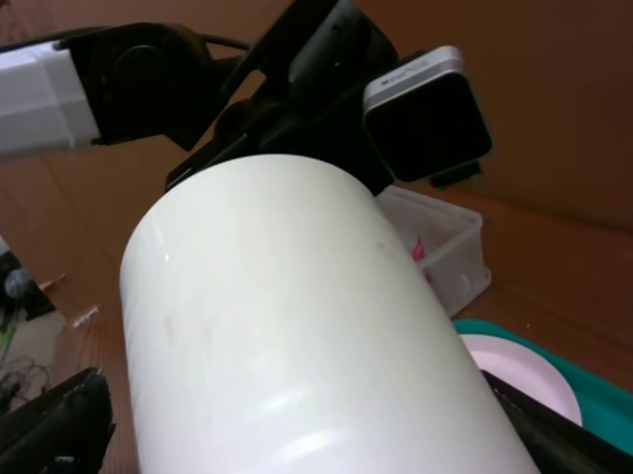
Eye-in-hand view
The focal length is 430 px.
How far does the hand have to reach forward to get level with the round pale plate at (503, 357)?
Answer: 27.5 centimetres.
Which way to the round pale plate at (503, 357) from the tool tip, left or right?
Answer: Right.
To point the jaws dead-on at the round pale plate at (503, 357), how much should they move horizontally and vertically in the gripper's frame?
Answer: Right by 22.3 centimetres / down by 22.4 centimetres.
